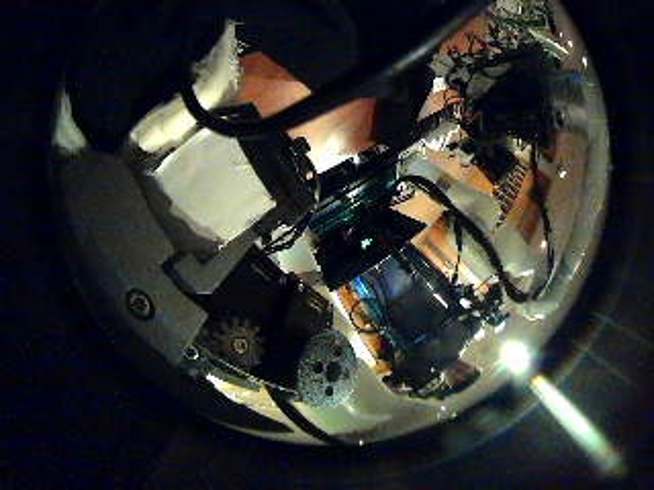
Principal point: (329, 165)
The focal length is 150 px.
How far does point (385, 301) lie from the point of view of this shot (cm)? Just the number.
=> 58.1
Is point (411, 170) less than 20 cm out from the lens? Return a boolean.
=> false
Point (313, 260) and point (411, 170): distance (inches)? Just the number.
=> 15.2
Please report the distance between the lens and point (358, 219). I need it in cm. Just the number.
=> 51.7
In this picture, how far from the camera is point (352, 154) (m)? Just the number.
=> 0.297
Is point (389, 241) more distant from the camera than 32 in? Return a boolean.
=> false
